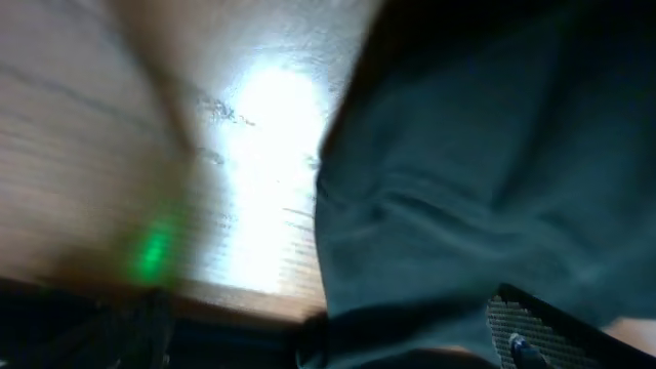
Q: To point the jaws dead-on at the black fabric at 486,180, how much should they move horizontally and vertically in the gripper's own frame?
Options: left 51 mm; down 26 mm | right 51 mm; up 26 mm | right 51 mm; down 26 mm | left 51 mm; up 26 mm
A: right 51 mm; up 26 mm
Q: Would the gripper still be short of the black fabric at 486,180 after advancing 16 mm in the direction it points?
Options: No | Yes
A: Yes
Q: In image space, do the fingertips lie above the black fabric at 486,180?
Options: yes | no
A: no
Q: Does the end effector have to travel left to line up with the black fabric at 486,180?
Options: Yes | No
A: No
